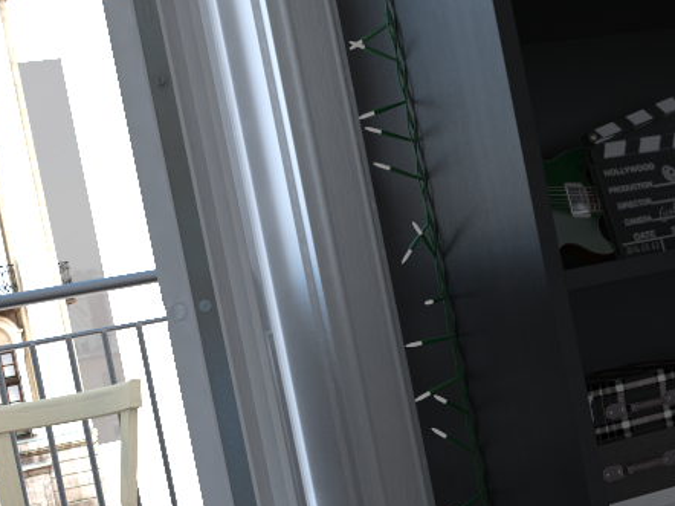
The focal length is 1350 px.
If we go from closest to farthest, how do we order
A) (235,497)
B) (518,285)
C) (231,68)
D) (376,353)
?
(235,497) → (518,285) → (376,353) → (231,68)

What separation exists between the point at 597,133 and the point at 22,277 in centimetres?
2277

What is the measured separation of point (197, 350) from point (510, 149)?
0.37 meters

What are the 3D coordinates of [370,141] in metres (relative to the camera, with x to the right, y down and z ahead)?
(0.04, -0.13, 1.55)

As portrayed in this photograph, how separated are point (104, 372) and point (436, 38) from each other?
144 feet

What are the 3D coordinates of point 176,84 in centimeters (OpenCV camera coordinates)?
(-13, -13, 110)

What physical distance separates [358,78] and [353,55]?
0.03 m

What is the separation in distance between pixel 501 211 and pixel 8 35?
78.3 feet

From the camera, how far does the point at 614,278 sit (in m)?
1.27

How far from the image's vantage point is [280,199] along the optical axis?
161 centimetres

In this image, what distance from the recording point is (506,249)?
1306mm

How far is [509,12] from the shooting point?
1.26m

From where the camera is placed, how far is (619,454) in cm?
137

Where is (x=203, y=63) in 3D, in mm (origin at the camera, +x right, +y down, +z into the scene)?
(-106, -149, 1090)

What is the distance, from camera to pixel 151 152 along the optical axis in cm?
111

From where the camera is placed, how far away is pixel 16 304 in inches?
143

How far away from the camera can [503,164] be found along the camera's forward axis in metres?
1.29

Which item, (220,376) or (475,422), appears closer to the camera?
(220,376)

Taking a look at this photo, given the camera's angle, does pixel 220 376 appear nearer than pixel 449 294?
Yes

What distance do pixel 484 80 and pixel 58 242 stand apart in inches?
1736

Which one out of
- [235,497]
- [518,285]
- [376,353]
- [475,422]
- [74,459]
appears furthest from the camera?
[74,459]

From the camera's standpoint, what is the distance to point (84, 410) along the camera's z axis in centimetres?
275

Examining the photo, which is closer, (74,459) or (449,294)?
(449,294)
